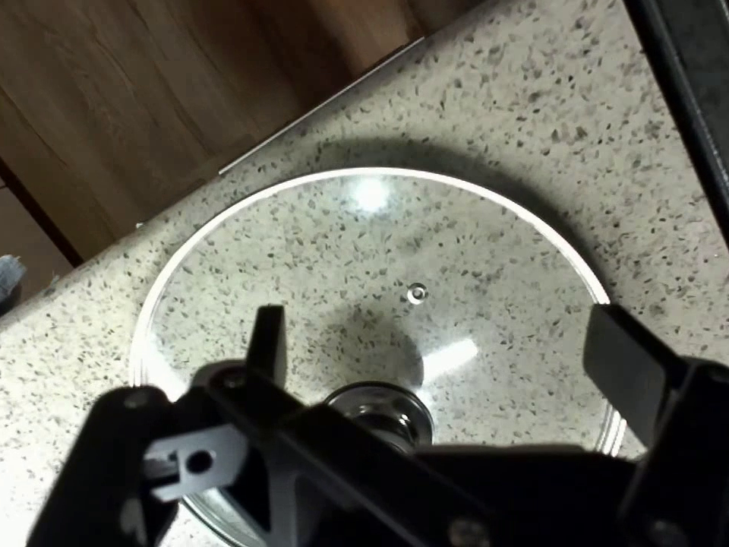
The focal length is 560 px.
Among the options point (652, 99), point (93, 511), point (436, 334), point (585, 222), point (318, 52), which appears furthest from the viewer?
point (318, 52)

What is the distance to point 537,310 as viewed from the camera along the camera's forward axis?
0.292m

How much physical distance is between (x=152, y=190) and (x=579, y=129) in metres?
1.030

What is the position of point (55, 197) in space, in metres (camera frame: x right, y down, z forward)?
(-0.648, -0.158, 1.133)

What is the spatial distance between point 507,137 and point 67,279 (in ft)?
0.795

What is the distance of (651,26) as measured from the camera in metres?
0.239

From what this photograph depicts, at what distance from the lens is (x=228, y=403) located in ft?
0.352

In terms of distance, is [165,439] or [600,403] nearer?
[165,439]

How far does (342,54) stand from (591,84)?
2.829 feet

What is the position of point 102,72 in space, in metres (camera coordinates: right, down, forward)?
(-0.510, -0.390, 1.058)

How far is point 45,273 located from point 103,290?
857mm

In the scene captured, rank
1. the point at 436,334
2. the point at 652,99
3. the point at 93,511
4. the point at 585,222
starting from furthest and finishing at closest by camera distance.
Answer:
1. the point at 436,334
2. the point at 585,222
3. the point at 652,99
4. the point at 93,511

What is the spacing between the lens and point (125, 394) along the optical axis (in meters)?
0.104

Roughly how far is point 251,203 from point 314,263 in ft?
0.142

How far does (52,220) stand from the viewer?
3.796 ft

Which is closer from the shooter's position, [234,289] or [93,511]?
[93,511]

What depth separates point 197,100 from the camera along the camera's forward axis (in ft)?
3.522

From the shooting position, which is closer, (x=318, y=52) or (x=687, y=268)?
(x=687, y=268)

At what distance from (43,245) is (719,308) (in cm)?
110.7

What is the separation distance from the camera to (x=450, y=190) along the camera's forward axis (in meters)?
0.270

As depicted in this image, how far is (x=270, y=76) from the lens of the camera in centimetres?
105.7

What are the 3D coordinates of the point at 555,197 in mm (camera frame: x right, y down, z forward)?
(91, -36, 272)

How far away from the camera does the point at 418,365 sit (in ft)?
0.999
